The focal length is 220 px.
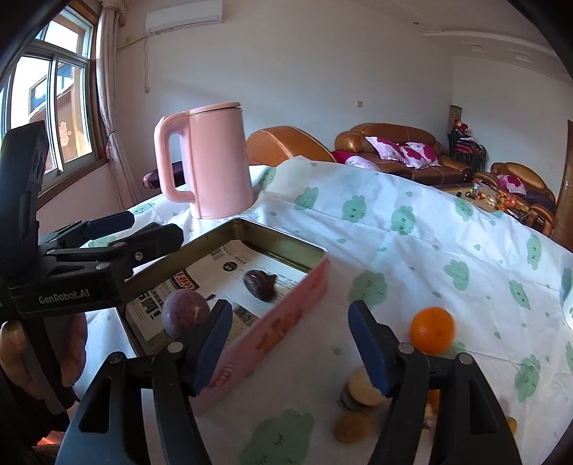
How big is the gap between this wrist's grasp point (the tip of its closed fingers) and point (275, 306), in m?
0.037

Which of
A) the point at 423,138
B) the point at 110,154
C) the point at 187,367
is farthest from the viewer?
the point at 423,138

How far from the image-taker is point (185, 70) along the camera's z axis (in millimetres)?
1505

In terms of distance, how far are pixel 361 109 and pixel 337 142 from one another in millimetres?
650

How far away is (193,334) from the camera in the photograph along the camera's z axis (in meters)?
0.081

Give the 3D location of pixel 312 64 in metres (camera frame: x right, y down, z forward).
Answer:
(0.275, -2.125, 1.909)

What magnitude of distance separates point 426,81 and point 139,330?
4411mm

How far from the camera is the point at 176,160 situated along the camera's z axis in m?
1.876

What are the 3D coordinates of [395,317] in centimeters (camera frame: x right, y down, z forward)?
(10.7, 7.1, 19.6)

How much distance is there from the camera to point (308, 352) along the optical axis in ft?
0.579

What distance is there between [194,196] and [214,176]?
0.185 feet

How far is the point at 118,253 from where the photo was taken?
8.8cm

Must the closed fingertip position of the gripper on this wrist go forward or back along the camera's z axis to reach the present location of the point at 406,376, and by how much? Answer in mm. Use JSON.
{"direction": "back", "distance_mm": 73}

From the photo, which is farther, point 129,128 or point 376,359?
point 129,128

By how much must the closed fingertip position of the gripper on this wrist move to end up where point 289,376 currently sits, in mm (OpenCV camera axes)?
(-1, 70, 29)

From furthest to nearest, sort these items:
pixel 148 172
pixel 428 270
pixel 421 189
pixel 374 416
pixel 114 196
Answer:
pixel 148 172, pixel 114 196, pixel 421 189, pixel 428 270, pixel 374 416

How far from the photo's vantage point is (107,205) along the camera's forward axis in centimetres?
140.8

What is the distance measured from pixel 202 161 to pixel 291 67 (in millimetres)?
2416

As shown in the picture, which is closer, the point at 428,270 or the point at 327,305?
the point at 327,305

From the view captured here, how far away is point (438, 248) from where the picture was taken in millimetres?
292

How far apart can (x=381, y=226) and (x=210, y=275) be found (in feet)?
0.913

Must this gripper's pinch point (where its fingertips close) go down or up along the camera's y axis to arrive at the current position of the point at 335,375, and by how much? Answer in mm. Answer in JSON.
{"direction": "down", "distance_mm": 70}

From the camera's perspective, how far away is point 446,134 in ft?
9.831

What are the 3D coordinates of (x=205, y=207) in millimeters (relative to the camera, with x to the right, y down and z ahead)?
(-159, -74, 392)

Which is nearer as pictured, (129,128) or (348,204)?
(348,204)

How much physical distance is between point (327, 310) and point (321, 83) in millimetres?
2756

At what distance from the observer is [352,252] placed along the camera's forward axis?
294 millimetres
